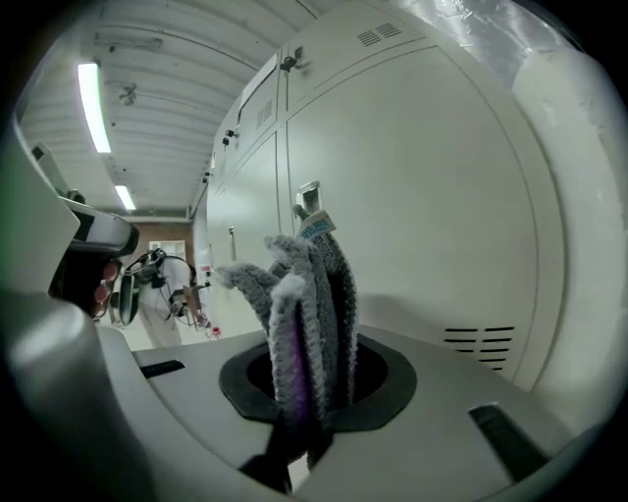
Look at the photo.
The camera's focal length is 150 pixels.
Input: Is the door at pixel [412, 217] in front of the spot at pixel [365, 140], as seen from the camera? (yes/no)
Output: Yes
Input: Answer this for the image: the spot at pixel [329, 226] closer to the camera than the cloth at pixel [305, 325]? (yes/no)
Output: No
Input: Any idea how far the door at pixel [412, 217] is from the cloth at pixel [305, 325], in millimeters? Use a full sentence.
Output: The straight-line distance between the door at pixel [412, 217] and the cloth at pixel [305, 325] is 119 mm.
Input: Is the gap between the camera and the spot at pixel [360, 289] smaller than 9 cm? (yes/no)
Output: No
